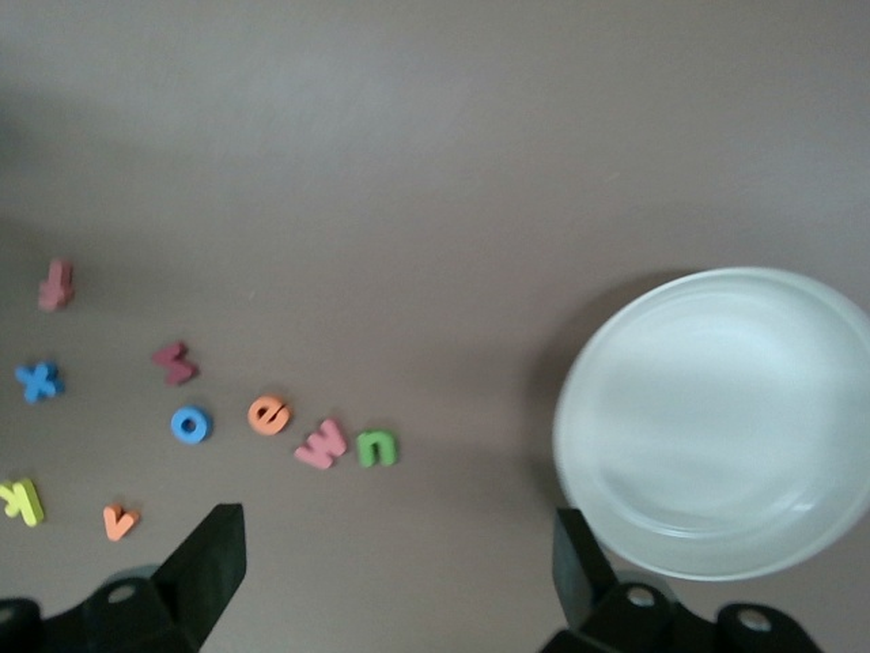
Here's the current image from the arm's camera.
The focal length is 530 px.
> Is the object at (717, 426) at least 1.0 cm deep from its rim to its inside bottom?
Yes
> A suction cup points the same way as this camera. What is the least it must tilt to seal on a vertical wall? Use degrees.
79 deg
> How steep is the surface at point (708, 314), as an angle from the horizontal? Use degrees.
9 deg
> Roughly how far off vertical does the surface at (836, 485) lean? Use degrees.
64 deg
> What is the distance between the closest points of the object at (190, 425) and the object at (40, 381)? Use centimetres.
8.0 cm
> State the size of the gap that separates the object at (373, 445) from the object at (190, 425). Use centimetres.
10.2 cm
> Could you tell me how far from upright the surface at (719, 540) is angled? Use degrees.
72 deg
